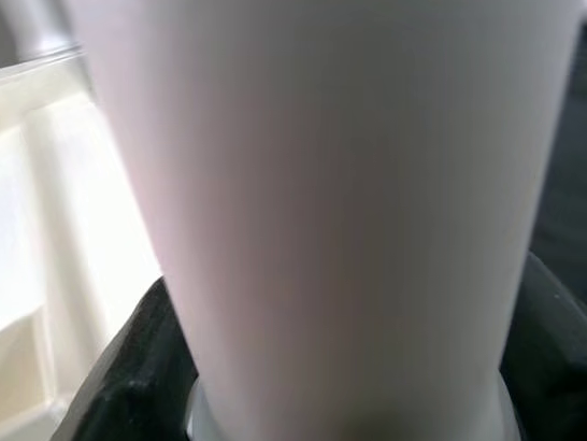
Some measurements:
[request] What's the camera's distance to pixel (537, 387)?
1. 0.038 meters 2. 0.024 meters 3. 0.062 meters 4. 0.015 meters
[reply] 3. 0.062 meters
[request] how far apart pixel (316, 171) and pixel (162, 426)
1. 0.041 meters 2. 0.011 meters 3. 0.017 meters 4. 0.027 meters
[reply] 1. 0.041 meters
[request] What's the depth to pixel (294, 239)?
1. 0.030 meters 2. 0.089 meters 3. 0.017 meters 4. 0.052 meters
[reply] 4. 0.052 meters
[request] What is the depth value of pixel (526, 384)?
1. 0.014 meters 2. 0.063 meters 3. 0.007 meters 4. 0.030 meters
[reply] 2. 0.063 meters
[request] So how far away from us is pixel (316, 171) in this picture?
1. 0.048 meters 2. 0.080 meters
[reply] 1. 0.048 meters
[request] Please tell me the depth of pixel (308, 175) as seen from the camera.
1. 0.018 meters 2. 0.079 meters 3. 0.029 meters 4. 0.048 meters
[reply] 4. 0.048 meters
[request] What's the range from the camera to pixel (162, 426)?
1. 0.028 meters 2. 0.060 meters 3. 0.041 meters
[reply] 2. 0.060 meters
